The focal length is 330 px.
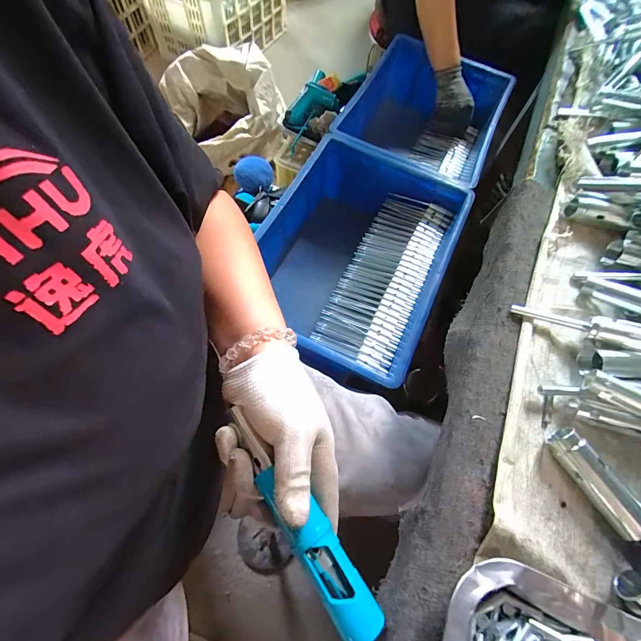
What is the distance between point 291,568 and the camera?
0.673 meters

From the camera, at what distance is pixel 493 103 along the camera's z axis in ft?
2.623

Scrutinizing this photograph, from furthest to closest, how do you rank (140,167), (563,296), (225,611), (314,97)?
(314,97)
(225,611)
(563,296)
(140,167)

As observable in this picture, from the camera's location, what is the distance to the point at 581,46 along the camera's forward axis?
49.8 centimetres

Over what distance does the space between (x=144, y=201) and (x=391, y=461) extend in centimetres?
32.6

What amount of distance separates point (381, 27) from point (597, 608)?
3.870 feet

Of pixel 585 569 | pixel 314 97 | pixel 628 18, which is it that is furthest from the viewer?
pixel 314 97

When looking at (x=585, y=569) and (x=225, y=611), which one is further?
(x=225, y=611)

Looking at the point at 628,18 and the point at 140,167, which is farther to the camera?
the point at 628,18

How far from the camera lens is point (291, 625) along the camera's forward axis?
2.105ft

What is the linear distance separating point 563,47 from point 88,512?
0.851 meters

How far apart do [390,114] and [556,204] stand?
69.8 centimetres

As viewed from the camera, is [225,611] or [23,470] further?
[225,611]

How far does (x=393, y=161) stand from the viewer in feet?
1.989

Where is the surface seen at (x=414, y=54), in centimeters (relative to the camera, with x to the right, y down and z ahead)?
(22.0, -62.5, 76.4)

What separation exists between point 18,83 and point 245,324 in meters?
0.183

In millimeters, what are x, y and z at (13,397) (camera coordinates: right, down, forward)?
(-130, 33, 139)

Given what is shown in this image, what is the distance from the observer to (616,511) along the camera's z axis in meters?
0.219

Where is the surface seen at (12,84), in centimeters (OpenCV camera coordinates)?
(-12.2, -9.4, 12.9)

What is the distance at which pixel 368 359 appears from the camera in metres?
0.490

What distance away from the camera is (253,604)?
2.134 ft

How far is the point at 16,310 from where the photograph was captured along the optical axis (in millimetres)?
135

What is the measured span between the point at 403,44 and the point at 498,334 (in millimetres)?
818
